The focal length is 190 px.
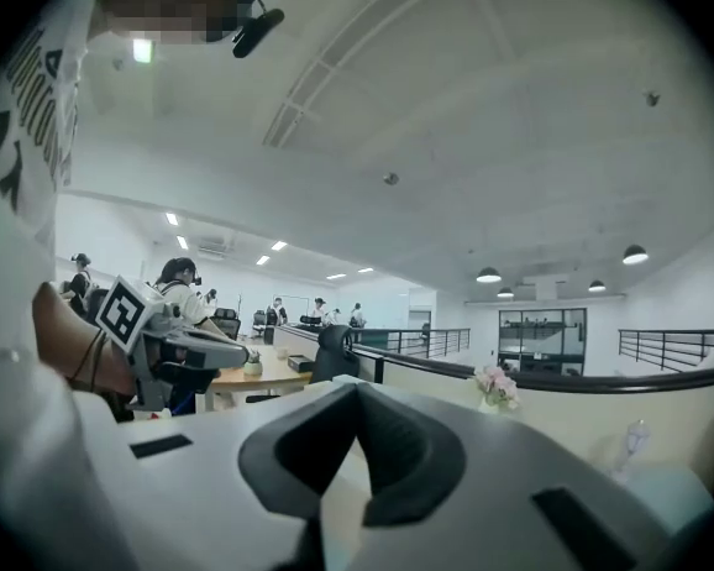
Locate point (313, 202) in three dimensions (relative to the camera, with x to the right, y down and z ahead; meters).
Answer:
(-0.621, -1.185, 2.463)

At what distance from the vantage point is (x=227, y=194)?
5.912 feet

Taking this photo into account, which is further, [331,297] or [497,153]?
[331,297]

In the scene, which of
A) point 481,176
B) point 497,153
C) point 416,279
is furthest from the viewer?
point 416,279

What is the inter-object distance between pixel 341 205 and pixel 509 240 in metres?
3.891

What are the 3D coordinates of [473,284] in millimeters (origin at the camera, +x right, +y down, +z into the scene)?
(3898, -32, 5587)

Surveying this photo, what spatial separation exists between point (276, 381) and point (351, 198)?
2.712 m

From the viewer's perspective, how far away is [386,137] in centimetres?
210.1

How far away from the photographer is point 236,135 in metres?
1.761

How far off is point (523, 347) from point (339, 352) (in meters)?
7.458

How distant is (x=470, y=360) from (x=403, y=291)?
3895 millimetres

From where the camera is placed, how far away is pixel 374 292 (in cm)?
591.3

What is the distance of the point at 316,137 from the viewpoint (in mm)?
2162

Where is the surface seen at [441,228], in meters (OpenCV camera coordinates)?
(1.824, -1.246, 3.705)

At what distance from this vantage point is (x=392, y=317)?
17.858 feet

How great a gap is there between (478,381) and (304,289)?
540.9 centimetres

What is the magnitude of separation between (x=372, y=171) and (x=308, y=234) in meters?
1.462

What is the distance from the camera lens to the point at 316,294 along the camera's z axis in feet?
18.418

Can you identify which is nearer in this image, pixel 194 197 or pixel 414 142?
pixel 194 197

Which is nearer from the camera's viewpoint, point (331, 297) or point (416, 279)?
point (416, 279)

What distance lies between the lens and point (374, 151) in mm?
2334

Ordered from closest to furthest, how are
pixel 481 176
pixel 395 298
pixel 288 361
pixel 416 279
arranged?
pixel 288 361
pixel 481 176
pixel 416 279
pixel 395 298

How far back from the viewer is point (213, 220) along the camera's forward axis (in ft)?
5.754
